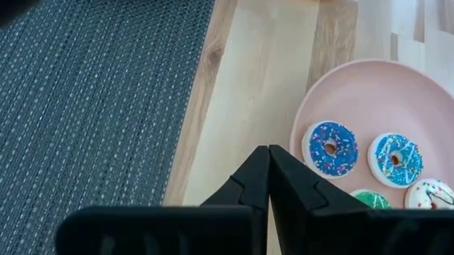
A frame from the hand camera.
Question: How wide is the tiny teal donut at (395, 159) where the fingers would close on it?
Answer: 0.048 m

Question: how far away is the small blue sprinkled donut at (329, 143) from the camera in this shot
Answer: 0.223 m

